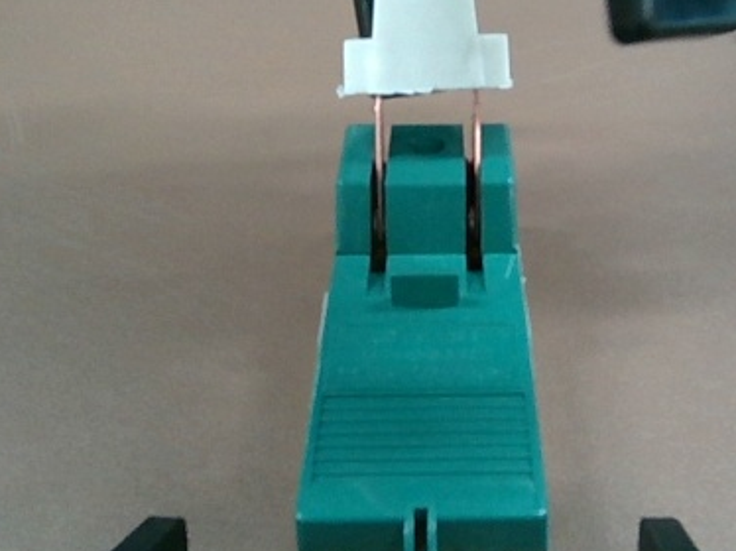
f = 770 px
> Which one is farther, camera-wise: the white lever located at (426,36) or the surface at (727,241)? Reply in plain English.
Comparing how far the white lever located at (426,36) and the surface at (727,241) are from the camera, the farther is the surface at (727,241).
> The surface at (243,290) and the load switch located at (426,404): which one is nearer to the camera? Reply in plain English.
Between the load switch located at (426,404) and the surface at (243,290), the nearer to the camera turns out to be the load switch located at (426,404).
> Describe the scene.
A teal device with a ridged front sits on a plain brownish surface. Two copper-coloured blades run from slots in it up to a white part at the top. Dark pieces show at the edges of the view.
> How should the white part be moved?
Grip it firmly and swing it steadily
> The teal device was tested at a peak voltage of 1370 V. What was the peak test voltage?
1370 V
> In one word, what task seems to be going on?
Switching
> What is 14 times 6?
84
